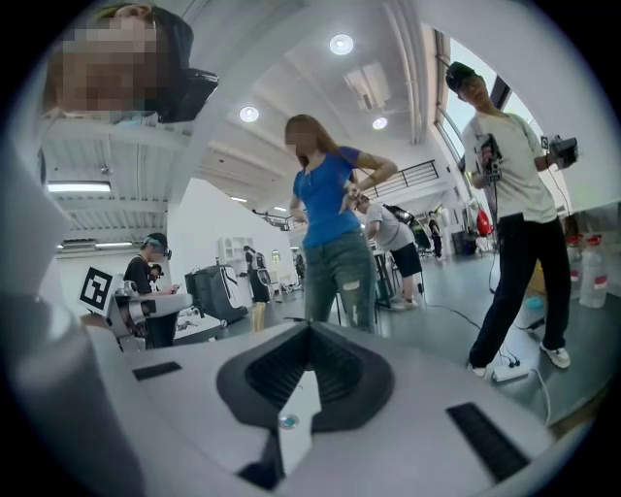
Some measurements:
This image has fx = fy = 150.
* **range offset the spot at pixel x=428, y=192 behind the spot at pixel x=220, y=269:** 6.9 feet
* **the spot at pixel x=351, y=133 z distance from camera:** 17.7 feet
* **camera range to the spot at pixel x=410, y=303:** 5.1 feet
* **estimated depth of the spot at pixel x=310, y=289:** 2.3 feet
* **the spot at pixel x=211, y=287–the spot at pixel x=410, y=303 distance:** 9.9 feet
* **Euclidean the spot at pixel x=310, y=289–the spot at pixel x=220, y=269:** 7.8 feet
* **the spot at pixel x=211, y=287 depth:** 7.1 feet
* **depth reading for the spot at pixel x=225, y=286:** 7.7 feet
